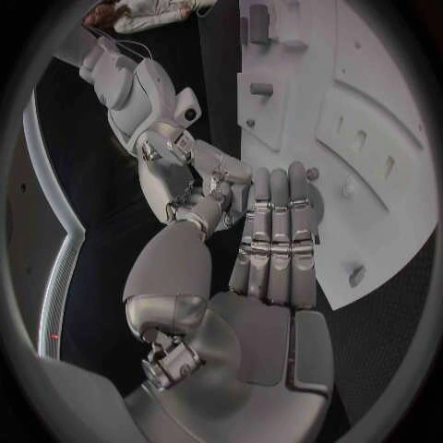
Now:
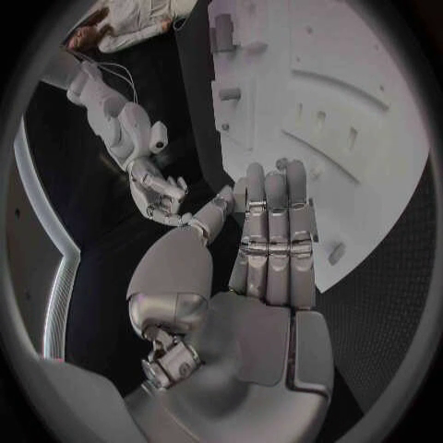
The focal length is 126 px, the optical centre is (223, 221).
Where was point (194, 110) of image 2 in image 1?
[213, 101]
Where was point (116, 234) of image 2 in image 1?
[123, 218]
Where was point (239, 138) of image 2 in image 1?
[265, 138]
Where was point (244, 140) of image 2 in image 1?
[270, 141]
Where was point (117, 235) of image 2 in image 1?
[124, 219]
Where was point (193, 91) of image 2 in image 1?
[214, 82]
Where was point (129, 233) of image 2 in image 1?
[137, 218]
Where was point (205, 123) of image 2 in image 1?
[225, 116]
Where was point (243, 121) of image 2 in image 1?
[272, 120]
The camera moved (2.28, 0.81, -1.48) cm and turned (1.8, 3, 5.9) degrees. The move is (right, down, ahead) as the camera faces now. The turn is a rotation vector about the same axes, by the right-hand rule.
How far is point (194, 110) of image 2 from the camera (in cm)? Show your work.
Same point in image 1: (213, 101)
Lens distortion: too large to triangulate
Estimated depth ≈ 44.3 cm
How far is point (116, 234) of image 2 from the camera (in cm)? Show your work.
Same point in image 1: (123, 218)
Lens distortion: too large to triangulate
Estimated depth ≈ 103.7 cm
